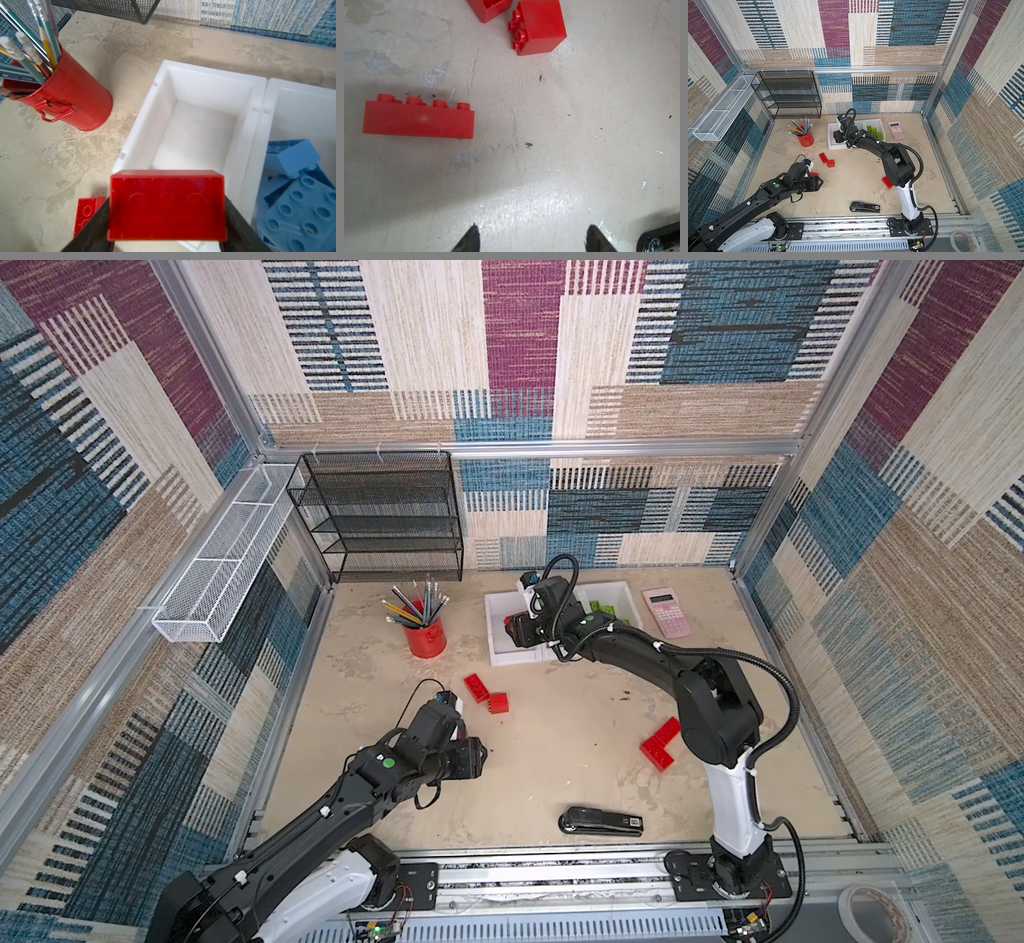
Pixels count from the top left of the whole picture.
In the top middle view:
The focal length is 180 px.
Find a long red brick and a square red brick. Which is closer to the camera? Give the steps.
Long red brick: at (418, 119), depth ~ 11.9 cm
Square red brick: at (538, 27), depth ~ 15.3 cm
Compare the depths: 11.9 < 15.3
Closer: long red brick
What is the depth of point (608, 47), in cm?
22.2
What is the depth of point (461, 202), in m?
0.155
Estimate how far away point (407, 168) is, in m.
0.142
